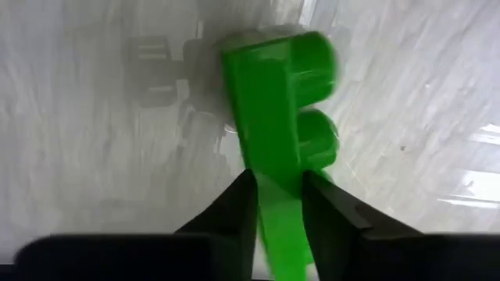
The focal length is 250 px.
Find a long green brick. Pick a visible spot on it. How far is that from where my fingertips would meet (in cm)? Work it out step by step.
Where the fingertips would meet: at (275, 184), depth ≈ 10.9 cm
Long green brick: at (277, 117), depth ≈ 9.1 cm
Forward = object depth - fingertip depth = 9.1 - 10.9 = -1.8 cm
Right of the fingertips ≈ -0.1 cm
Down from the fingertips ≈ -2.7 cm
Total distance = √(forward² + right² + down²) = √((-1.8)² + (-0.1)² + (-2.7)²) = 3.2 cm
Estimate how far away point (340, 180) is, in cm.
14.6
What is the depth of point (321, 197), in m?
0.078
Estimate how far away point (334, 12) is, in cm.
10.2
